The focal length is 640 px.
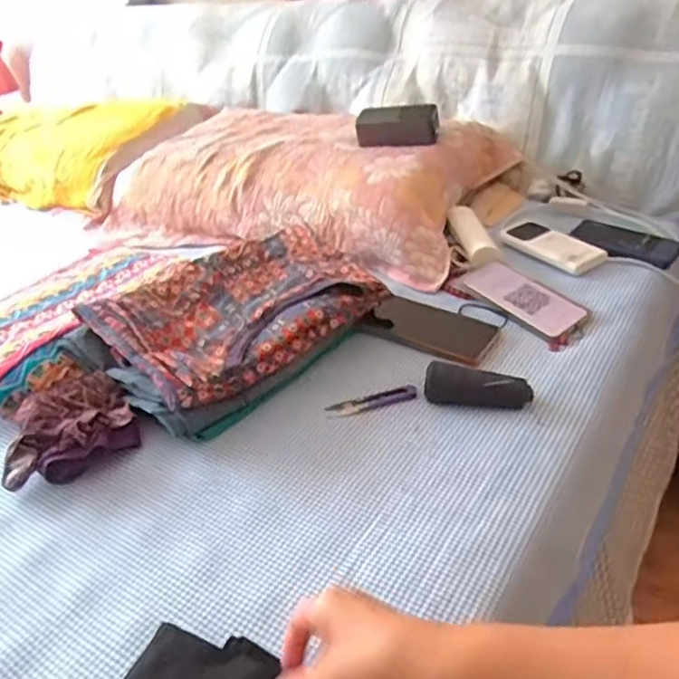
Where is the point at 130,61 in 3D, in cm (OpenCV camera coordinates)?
(-52.5, -70.0, 160.6)

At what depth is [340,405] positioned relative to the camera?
698 mm

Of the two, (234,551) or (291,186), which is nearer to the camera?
(234,551)

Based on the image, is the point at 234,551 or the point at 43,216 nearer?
the point at 234,551

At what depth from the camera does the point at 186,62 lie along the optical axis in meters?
1.50

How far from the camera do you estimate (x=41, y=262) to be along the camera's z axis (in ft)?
3.84

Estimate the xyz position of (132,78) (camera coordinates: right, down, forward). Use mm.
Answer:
(-516, -652, 1593)

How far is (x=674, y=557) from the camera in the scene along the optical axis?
3.475ft

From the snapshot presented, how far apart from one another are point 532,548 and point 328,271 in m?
0.39

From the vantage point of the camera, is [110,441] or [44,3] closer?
[110,441]

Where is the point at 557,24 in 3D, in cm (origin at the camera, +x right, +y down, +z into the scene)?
(36.8, -53.2, 107.9)

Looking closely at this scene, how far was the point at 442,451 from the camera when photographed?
631 millimetres

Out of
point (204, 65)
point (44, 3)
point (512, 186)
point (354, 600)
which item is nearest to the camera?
point (354, 600)

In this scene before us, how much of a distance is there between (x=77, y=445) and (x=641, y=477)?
2.222 feet

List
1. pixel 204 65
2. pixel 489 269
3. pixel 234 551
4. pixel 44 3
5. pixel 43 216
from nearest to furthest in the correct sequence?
pixel 234 551 < pixel 489 269 < pixel 43 216 < pixel 204 65 < pixel 44 3

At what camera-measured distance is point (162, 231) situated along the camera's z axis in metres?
1.12

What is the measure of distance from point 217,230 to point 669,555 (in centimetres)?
92.8

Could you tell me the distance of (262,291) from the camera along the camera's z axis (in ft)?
2.52

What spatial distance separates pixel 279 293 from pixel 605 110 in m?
0.65

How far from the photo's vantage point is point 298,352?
2.363 feet

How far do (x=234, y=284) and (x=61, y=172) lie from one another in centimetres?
71.0

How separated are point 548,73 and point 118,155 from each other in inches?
31.42

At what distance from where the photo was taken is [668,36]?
3.324ft
